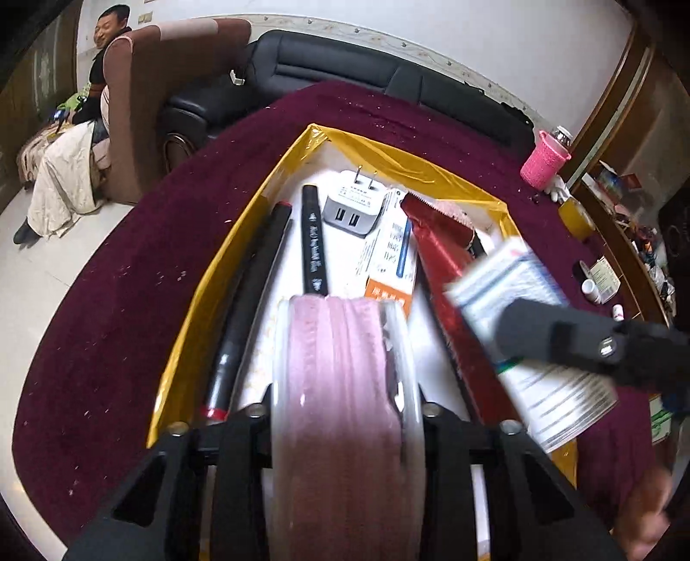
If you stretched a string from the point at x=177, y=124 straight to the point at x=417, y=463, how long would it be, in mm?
Approximately 1335 millimetres
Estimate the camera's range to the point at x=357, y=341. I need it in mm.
Approximately 91 millimetres
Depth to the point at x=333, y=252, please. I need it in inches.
Approximately 7.0 inches
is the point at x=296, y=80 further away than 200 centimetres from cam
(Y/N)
N
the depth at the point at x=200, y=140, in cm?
Approximately 89.5 centimetres
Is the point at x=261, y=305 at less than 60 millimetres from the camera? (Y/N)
N
